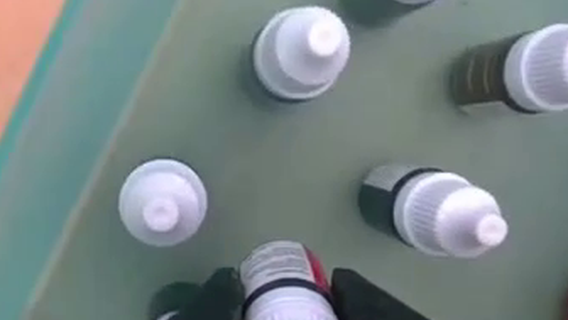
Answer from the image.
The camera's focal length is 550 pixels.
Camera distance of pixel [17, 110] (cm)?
roughly 13.3 cm
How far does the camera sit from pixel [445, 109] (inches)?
roughly 6.1 in
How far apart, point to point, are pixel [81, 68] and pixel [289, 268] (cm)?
roughly 7.5 cm
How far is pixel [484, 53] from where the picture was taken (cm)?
roughly 14.1 cm
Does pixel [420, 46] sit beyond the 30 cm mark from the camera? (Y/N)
N
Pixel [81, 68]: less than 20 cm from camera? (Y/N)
Y
